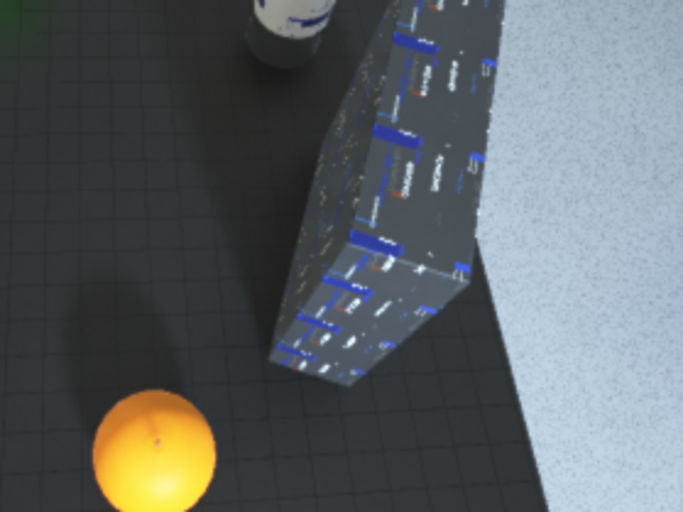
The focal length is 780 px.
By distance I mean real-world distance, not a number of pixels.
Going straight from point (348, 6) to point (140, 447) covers 41.9 centimetres.
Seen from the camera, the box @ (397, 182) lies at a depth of 37.5 centimetres.
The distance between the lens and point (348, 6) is 66.9 centimetres.
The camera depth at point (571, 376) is 151.9 centimetres.
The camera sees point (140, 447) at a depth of 42.5 centimetres.
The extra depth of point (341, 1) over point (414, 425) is 12.7 centimetres.
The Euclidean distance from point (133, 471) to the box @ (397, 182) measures 21.0 centimetres.
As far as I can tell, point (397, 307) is 40.5 centimetres from the camera.
